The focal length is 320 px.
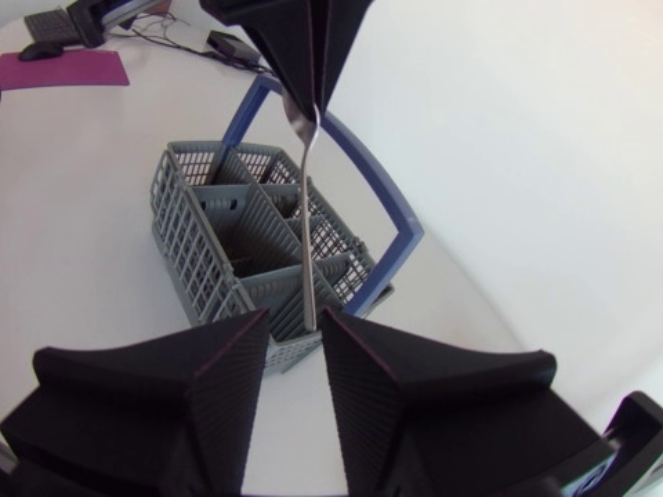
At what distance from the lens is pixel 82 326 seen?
0.212m

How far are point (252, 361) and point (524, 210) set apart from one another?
27.97 inches

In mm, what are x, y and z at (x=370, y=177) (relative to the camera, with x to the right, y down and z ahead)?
(26, -46, 200)

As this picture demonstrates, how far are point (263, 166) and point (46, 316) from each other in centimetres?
29.8

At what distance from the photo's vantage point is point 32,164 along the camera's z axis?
0.859 feet

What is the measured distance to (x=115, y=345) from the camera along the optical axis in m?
0.223

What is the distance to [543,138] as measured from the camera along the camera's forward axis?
1.799ft

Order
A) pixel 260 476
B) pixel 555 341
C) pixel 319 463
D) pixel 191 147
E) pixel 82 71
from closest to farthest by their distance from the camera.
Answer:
pixel 260 476, pixel 319 463, pixel 191 147, pixel 82 71, pixel 555 341

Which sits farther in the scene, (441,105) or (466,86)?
(441,105)

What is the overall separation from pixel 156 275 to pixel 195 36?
117.6 centimetres

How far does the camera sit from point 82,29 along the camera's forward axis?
6.1 cm

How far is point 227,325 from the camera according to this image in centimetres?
7.7

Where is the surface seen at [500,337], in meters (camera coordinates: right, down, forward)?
(0.381, 0.200, 0.610)

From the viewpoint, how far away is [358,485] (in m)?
0.065

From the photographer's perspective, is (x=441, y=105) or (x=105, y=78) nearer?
(x=105, y=78)

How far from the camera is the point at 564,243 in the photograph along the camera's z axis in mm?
562

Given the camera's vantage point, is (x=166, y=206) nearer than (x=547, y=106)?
Yes

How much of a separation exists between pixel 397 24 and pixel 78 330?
93.3 cm

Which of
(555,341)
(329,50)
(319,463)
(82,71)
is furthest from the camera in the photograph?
(555,341)

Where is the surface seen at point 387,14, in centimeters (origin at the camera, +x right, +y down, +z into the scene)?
(17.6, -64.7, 69.1)

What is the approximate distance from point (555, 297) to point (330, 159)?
0.635m

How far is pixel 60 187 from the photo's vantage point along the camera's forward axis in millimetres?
275

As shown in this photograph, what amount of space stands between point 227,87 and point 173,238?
63.2cm
